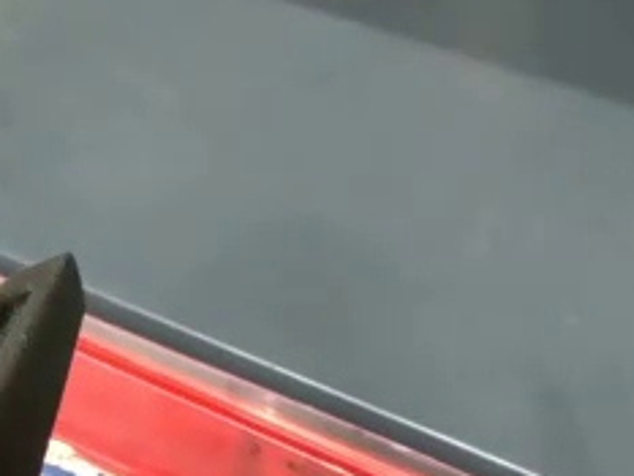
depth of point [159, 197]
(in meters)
0.216m
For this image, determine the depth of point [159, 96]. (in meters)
0.238m
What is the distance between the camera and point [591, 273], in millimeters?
198mm
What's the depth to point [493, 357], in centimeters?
18.4cm
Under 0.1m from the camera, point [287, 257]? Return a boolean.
false
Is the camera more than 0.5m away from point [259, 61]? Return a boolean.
false
